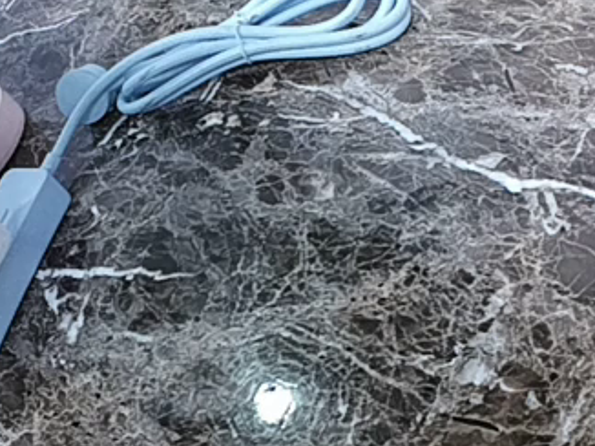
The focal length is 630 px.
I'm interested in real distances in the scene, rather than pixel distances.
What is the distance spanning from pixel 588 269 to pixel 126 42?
34.3 centimetres

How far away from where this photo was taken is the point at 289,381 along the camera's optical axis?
0.241 m

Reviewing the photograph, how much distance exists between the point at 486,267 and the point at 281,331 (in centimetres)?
8.7

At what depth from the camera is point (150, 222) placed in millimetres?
318

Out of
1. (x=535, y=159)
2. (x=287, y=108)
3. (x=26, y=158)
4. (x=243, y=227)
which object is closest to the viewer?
(x=535, y=159)

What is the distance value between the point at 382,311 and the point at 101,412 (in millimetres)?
134

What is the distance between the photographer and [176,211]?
0.316 meters

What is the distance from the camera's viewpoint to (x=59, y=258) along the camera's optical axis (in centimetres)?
33.0

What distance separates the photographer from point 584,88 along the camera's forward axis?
0.268m

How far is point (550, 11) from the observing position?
0.302 meters

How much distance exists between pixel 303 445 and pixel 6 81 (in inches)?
15.94

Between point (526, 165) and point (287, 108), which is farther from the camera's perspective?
point (287, 108)

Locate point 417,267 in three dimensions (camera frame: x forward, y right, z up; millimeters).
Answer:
(249, 48, -18)

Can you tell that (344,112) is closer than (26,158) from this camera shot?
Yes

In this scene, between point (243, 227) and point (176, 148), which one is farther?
point (176, 148)

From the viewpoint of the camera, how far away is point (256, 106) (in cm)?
33.7

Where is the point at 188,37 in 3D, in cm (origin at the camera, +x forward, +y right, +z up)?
(35.7, -6.3, 11.0)

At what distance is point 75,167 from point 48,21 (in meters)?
0.217

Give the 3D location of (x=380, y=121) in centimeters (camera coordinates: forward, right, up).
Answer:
(30.0, 4.0, 4.9)

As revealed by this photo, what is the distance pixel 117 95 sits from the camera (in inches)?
14.67

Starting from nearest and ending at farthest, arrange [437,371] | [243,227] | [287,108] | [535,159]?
1. [437,371]
2. [535,159]
3. [243,227]
4. [287,108]

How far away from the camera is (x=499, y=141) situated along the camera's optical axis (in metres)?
0.269

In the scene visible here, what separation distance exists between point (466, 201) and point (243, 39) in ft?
0.535
